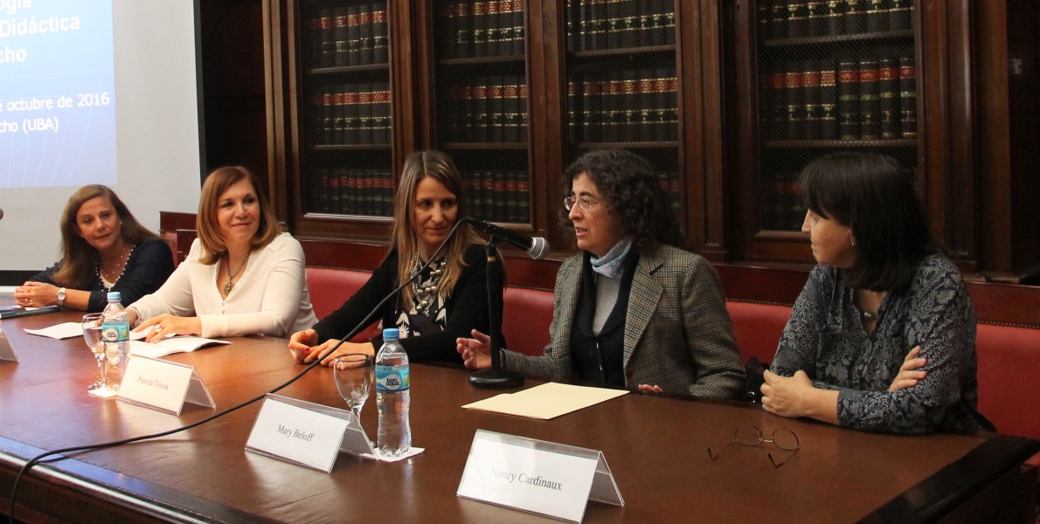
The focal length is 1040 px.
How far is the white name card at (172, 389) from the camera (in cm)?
208.2
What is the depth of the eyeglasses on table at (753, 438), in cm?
168.2
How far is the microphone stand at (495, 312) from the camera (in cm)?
218.9
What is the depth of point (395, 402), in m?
1.68
